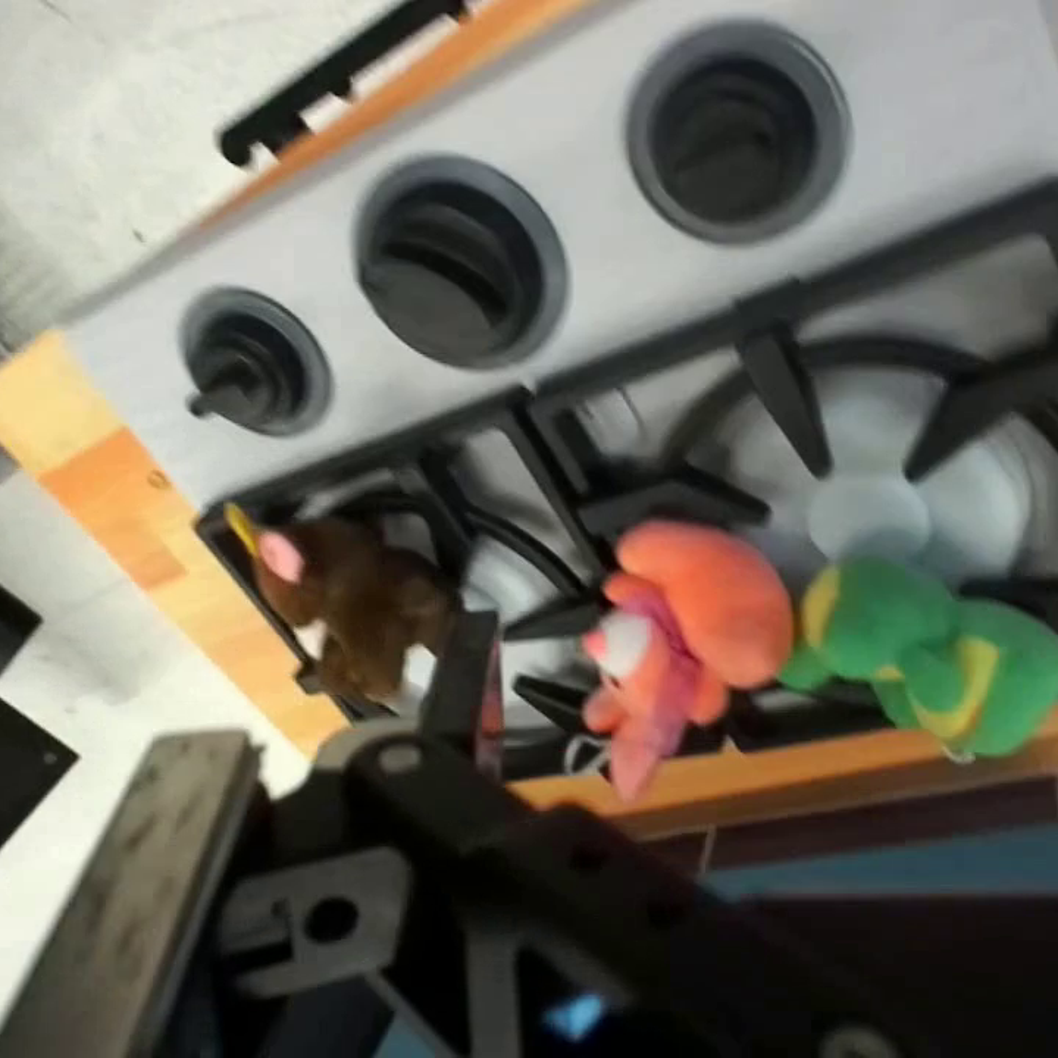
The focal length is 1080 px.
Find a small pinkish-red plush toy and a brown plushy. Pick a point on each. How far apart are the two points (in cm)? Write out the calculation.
Small pinkish-red plush toy: at (691, 641), depth ≈ 26.9 cm
Brown plushy: at (346, 582), depth ≈ 30.3 cm
Gap in the image plane ≈ 9.6 cm
Depth gap = 30.3 - 26.9 = 3.4 cm
Distance = √(gap in the image plane² + depth gap²) = √(9.6² + 3.4²) = 10.2 cm
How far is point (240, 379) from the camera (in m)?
0.308
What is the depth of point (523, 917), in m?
0.089
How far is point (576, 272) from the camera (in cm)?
26.7
